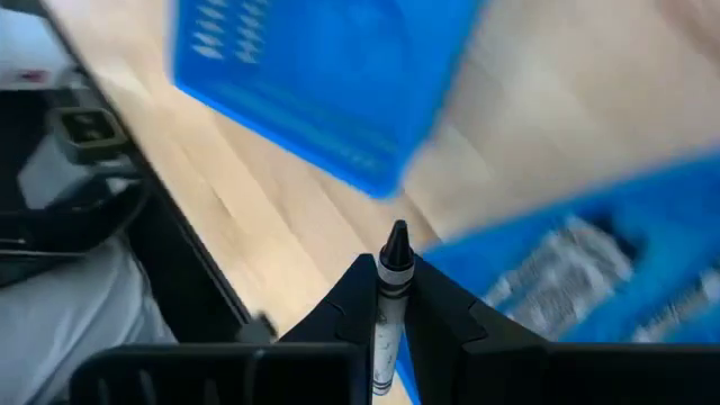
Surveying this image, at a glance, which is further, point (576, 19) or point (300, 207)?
point (300, 207)

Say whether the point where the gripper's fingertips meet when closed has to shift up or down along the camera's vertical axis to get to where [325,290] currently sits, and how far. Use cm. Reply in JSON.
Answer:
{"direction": "down", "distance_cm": 4.2}

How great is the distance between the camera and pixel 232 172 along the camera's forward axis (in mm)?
283

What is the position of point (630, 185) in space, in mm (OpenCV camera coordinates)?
(111, -8, 148)

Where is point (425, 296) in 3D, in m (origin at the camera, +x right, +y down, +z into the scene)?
(0.015, 0.020, 0.080)

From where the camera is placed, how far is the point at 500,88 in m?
0.167

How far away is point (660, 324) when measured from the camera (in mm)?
151

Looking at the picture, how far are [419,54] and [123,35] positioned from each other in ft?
0.934

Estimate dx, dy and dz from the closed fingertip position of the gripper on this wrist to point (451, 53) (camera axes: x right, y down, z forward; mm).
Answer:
(23, -73, 22)

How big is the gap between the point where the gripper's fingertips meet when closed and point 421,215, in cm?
9.9

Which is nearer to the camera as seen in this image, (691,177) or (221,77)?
(691,177)

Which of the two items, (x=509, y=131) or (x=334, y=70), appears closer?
(x=509, y=131)

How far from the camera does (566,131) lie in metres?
0.157

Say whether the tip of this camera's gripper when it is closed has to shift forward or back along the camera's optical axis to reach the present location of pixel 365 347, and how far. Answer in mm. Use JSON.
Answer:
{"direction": "back", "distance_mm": 48}

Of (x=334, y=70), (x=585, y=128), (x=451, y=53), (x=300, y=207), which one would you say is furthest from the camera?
(x=300, y=207)

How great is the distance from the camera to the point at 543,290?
0.557ft

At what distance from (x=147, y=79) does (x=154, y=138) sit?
0.052m

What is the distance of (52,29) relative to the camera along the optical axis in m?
0.384

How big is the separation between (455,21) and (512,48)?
0.184 ft

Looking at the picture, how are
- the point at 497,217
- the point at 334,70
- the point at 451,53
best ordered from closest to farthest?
1. the point at 451,53
2. the point at 497,217
3. the point at 334,70

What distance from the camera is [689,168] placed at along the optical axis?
0.134m

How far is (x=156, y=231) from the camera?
14.10 inches

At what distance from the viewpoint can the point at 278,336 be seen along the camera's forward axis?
30.1 cm

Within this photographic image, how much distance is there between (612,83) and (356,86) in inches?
4.76

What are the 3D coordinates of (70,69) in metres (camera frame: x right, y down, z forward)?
(-0.299, -0.141, 0.373)

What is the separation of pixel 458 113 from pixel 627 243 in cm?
9.3

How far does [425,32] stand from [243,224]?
7.72 inches
